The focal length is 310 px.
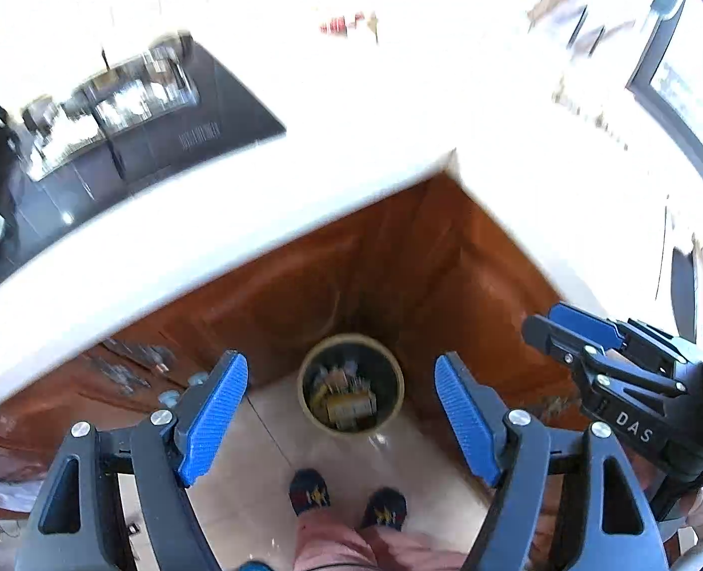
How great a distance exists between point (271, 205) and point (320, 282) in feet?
0.741

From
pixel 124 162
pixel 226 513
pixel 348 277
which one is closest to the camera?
pixel 124 162

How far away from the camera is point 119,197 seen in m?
0.209

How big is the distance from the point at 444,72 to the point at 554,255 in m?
0.382

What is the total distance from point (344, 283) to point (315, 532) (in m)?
0.551

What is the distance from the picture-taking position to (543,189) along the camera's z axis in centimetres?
30.8

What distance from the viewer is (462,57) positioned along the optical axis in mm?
398

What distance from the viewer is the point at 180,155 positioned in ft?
0.783

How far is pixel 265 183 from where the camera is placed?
0.238 meters

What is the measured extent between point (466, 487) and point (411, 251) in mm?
800

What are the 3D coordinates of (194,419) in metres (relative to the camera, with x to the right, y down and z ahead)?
(-0.043, 0.038, 0.071)

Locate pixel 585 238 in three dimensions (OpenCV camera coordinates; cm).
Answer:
(27.4, -5.2, 28.1)

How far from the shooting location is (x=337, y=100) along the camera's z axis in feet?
1.043

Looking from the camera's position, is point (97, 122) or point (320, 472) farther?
point (320, 472)

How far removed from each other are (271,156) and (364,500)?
878 mm

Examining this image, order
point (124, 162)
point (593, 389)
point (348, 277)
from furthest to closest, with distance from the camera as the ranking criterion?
point (348, 277), point (124, 162), point (593, 389)

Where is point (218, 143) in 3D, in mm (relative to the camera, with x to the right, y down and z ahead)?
(-126, -135, 252)

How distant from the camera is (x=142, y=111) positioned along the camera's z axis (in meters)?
0.261

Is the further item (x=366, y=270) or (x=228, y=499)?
(x=228, y=499)

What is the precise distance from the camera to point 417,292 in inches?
20.59

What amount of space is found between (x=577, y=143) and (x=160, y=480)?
2.170ft

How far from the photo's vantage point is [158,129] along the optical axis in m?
0.252

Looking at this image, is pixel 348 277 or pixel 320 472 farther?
pixel 320 472
